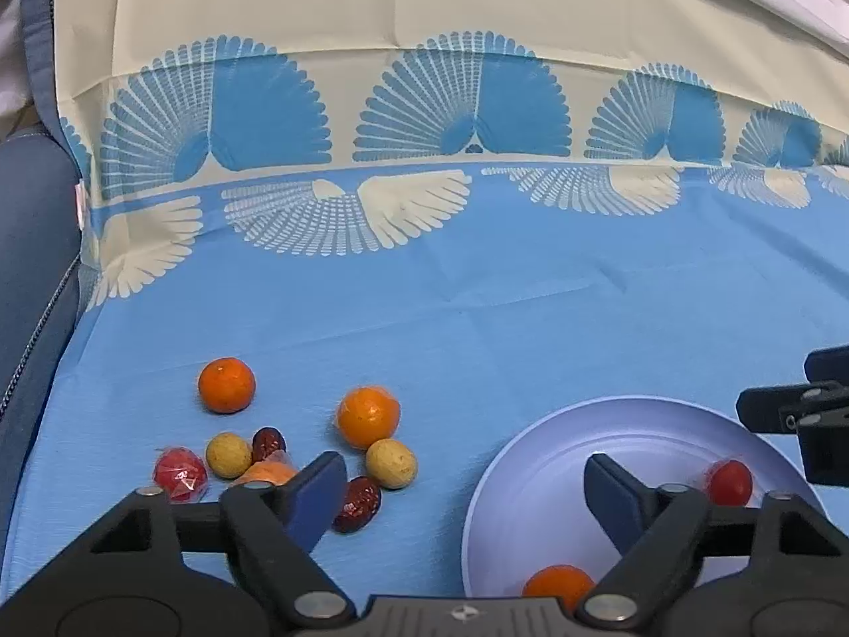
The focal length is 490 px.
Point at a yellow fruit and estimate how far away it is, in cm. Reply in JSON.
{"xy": [388, 459], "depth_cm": 25.0}
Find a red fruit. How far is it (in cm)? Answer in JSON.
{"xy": [728, 480], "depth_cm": 22.7}
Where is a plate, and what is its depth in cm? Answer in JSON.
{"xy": [529, 519], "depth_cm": 23.7}
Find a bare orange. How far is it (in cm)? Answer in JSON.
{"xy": [226, 381], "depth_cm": 27.8}
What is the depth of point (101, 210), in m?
0.405
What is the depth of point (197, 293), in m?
0.387
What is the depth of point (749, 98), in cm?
64.8
